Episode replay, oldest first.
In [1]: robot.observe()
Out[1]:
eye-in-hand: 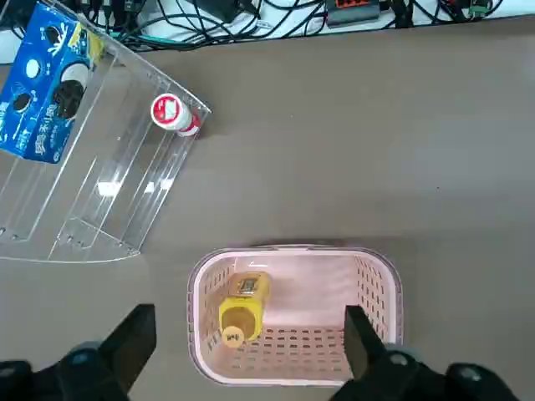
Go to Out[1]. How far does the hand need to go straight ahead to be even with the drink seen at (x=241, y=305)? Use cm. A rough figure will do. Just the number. 28
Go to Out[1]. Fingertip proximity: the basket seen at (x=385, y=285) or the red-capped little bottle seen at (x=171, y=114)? basket
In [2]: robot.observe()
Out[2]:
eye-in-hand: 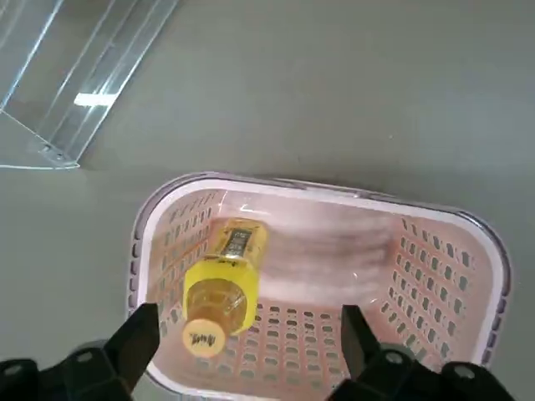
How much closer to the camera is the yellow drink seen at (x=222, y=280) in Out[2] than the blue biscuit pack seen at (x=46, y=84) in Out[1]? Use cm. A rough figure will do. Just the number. 13
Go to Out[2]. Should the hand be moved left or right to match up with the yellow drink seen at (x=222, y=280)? left
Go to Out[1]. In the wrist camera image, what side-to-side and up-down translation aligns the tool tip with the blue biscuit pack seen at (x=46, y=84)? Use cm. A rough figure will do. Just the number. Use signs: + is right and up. -26, 16
